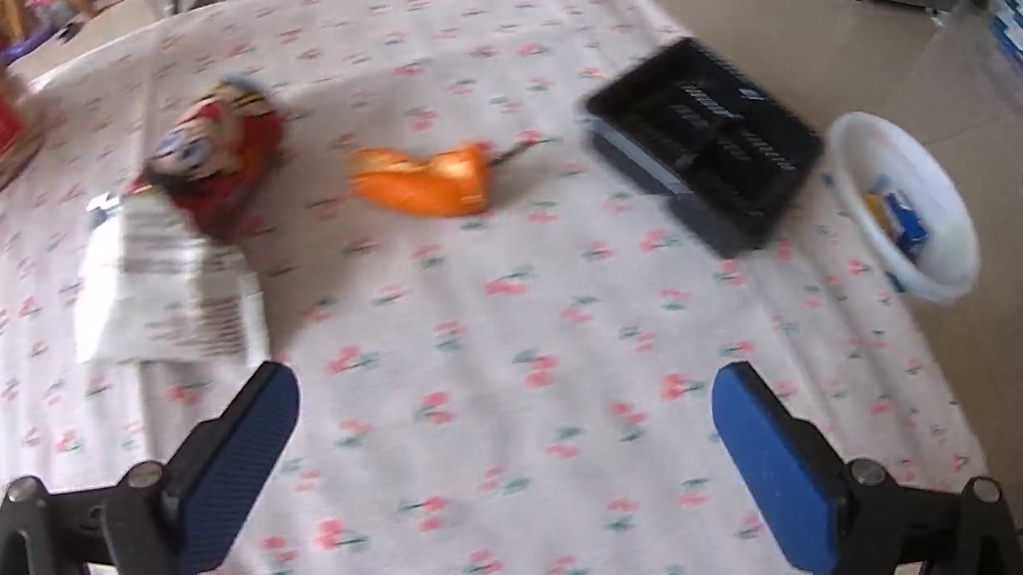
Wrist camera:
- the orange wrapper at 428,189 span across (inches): 1.2
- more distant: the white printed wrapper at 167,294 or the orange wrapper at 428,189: orange wrapper
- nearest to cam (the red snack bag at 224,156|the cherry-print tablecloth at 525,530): cherry-print tablecloth
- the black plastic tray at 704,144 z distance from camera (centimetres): 25.0
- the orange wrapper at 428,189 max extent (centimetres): 6.8
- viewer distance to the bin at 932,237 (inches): 14.0
